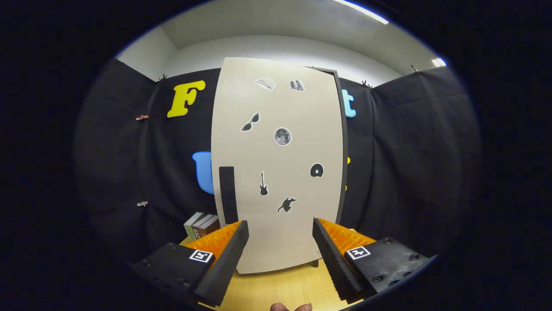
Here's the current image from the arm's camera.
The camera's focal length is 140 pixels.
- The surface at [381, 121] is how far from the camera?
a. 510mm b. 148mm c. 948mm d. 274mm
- c
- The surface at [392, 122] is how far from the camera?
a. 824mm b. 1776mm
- a
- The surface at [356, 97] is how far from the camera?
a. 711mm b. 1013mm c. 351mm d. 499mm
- b
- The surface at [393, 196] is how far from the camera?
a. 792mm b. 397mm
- a
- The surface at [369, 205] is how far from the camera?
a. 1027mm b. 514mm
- a
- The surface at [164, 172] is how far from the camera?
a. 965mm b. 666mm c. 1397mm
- b
